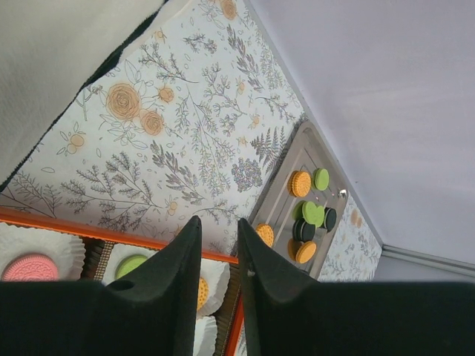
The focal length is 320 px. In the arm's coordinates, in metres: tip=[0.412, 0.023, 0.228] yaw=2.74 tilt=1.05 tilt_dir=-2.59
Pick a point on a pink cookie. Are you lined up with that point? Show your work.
Pink cookie: pixel (34, 267)
Spot straight below the gripper: (58, 186)
Error right in the image ≈ -0.026 m
Error up in the image ≈ -0.071 m
Image right, in the arm's axes = (cos(yaw), sin(yaw)) = (cos(2.74), sin(2.74)) = (-0.920, 0.391)
Image up, in the arm's axes = (-sin(yaw), cos(yaw)) = (-0.391, -0.920)
Move = error right × image right + error up × image up = -0.026 × (-0.920, 0.391) + (-0.071) × (-0.391, -0.920) = (0.052, 0.055) m
Goal = tip + move = (0.412, 0.023) + (0.052, 0.055) = (0.464, 0.078) m
Length of the move = √(0.052² + 0.055²) = 0.076 m
Lined up (within 0.02 m)? 0.076 ≥ 0.02, so no
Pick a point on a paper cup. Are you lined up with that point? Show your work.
Paper cup: pixel (7, 241)
Spot straight below the gripper: (58, 186)
Error right in the image ≈ -0.044 m
Error up in the image ≈ -0.044 m
Image right, in the arm's axes = (cos(yaw), sin(yaw)) = (cos(2.74), sin(2.74)) = (-0.920, 0.391)
Image up, in the arm's axes = (-sin(yaw), cos(yaw)) = (-0.391, -0.920)
Move = error right × image right + error up × image up = -0.044 × (-0.920, 0.391) + (-0.044) × (-0.391, -0.920) = (0.058, 0.023) m
Goal = tip + move = (0.412, 0.023) + (0.058, 0.023) = (0.470, 0.046) m
Length of the move = √(0.058² + 0.023²) = 0.062 m
Lined up (within 0.02 m)? 0.062 ≥ 0.02, so no
